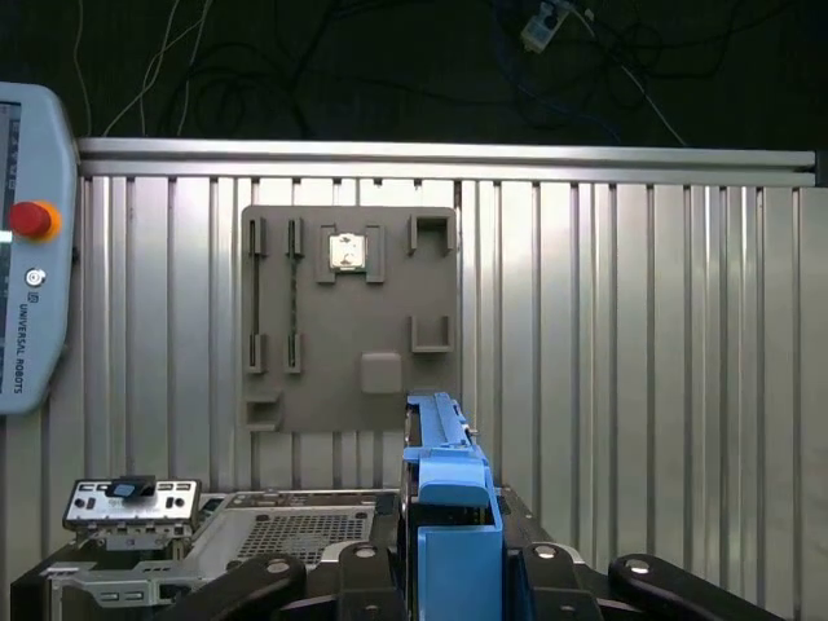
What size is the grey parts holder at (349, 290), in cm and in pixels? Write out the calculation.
Real size ≈ 21.4 cm
Edge pixels: (350, 208), (350, 430)
Size in pixels = 430 - 208 = 222 px
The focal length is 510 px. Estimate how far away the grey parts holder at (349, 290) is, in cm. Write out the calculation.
Distance from the camera = focal length * real size / size in pixels = 510 * 21.4 / 222 = 49.2 cm
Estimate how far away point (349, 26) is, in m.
1.326
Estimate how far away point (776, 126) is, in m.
1.393
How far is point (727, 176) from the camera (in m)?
0.526
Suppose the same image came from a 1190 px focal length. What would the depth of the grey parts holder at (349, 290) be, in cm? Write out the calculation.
Distance from the camera = focal length * real size / size in pixels = 1190 * 21.4 / 222 = 114.7 cm
